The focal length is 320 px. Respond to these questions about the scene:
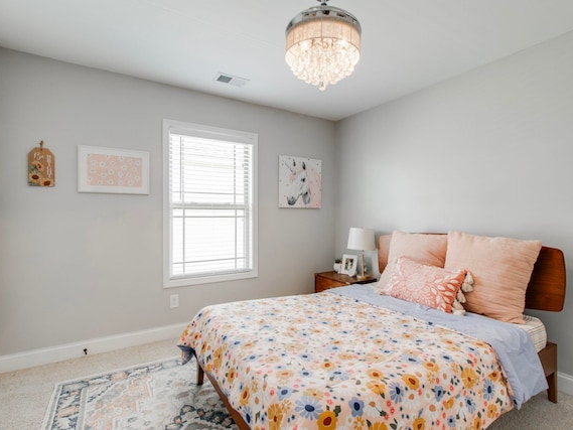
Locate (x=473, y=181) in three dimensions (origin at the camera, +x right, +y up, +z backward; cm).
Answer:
(160, 28, -278)

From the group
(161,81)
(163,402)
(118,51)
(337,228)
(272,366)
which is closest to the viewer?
(272,366)

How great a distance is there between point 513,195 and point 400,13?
5.27ft

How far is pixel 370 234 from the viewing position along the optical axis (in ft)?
11.4

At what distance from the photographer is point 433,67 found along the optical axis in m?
2.75

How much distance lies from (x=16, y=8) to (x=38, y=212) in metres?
1.43

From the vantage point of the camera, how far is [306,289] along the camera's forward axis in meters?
4.05

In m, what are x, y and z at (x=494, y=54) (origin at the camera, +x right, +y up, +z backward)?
(1.63, 1.25, -2.54)

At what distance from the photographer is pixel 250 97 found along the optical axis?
3.42 metres

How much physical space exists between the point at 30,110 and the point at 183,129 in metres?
1.20

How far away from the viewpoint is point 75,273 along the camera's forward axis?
2720 mm

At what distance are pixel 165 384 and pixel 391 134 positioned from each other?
10.3 ft

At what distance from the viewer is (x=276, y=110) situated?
3.81 m

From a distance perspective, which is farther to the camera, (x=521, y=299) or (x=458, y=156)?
(x=458, y=156)

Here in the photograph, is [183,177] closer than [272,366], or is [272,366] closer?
[272,366]

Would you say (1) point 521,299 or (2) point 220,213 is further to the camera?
(2) point 220,213

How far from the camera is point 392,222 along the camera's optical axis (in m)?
3.49

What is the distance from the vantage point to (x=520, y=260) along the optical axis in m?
2.14

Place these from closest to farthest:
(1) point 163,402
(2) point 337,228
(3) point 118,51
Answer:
(1) point 163,402 < (3) point 118,51 < (2) point 337,228

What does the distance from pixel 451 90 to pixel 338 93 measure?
1032mm

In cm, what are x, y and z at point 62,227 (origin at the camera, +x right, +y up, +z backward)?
(-186, -10, -267)

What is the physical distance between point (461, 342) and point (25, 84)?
3.51m

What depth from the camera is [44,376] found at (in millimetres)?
2413
